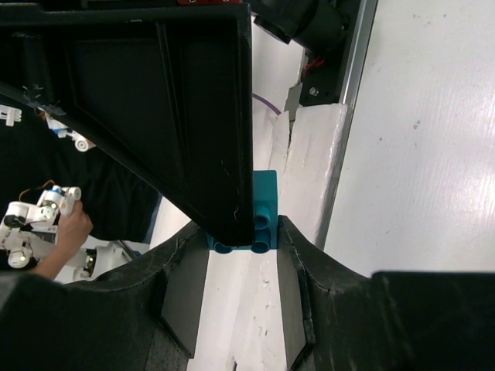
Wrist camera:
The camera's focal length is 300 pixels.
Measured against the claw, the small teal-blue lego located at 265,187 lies right.
